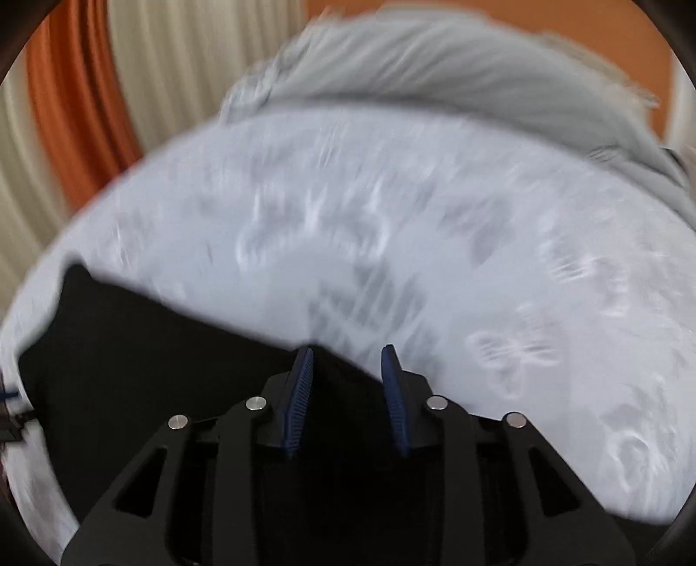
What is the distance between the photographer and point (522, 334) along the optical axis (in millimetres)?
139

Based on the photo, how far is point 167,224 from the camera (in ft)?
0.803

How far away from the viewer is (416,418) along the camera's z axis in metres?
0.072

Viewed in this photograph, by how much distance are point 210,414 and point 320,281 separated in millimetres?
109

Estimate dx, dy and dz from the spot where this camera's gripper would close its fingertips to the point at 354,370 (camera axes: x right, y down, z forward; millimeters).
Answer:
(3, 8, 4)

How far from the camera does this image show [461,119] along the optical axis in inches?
18.19

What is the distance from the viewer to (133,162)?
837mm

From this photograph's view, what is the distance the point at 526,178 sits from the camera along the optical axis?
0.276 meters

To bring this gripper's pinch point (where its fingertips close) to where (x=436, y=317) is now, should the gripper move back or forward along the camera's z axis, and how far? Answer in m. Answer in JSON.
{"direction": "forward", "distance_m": 0.025}

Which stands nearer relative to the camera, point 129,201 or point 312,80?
point 129,201

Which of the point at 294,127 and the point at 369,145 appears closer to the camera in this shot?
the point at 369,145

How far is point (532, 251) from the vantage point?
0.185 metres

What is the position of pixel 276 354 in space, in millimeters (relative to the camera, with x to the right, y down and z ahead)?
(-39, 40, 143)

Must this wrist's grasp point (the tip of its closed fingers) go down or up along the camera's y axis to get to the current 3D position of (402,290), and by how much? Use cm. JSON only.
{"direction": "up", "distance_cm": 3.2}

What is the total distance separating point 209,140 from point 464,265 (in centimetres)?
54.1

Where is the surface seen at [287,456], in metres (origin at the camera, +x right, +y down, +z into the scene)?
(-0.016, 0.048, 0.062)

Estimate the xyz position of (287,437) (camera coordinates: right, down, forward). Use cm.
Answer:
(-1.6, 4.3, 6.5)

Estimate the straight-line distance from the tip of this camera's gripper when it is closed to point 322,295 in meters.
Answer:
0.053

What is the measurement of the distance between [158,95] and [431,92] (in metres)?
1.212

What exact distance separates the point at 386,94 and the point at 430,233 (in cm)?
51.1

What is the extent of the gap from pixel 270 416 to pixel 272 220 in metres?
0.189

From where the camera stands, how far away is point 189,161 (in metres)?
0.378

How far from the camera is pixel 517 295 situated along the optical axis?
0.158m

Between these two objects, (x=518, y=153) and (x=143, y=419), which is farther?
(x=518, y=153)

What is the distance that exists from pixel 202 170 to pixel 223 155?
0.168 feet

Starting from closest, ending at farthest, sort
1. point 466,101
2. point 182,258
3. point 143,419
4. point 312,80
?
point 143,419 < point 182,258 < point 466,101 < point 312,80

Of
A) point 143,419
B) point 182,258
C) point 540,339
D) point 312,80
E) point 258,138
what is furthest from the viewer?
point 312,80
